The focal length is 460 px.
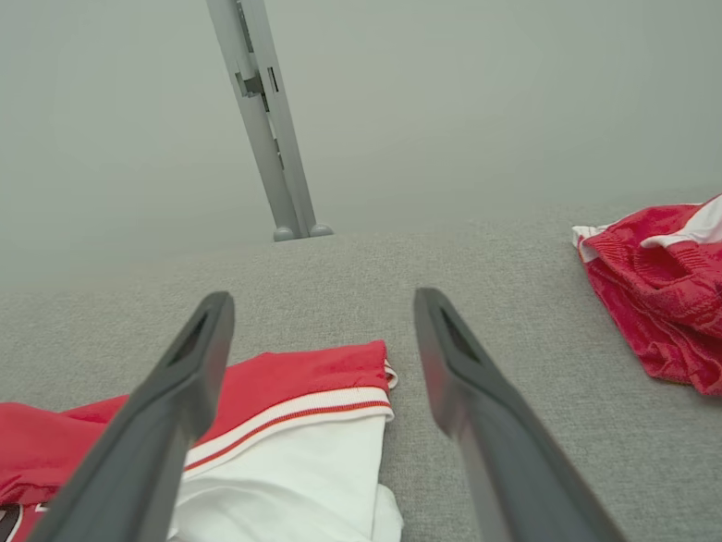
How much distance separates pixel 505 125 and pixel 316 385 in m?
0.56

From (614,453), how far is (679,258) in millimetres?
121

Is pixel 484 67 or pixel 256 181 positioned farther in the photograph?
pixel 256 181

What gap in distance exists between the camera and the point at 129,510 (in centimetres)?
5.8

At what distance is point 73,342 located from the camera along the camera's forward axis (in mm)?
362

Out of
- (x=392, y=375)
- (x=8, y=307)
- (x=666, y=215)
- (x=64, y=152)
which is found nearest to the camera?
(x=392, y=375)

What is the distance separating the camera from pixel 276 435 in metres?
0.23

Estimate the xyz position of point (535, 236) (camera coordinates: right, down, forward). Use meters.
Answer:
(0.146, -0.029, 0.402)

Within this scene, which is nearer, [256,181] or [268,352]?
[268,352]

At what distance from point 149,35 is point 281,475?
0.68 meters

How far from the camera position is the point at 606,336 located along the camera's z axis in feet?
0.94

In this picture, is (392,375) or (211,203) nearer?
(392,375)

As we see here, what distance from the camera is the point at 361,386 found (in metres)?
0.25

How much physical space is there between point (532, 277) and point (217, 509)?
0.859 feet

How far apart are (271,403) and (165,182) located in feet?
2.09

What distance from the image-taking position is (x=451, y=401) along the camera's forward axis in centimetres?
8.5

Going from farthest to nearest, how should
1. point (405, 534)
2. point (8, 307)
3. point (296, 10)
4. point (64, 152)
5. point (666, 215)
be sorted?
point (64, 152)
point (296, 10)
point (8, 307)
point (666, 215)
point (405, 534)

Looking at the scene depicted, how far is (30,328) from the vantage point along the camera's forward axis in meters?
0.40

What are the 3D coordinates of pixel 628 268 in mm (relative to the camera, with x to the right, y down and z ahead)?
(164, -1, 298)

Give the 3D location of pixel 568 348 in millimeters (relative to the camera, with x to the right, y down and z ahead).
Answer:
(121, 45, 282)

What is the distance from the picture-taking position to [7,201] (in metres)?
0.79

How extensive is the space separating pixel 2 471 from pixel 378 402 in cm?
22.0

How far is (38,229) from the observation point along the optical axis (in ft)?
2.71
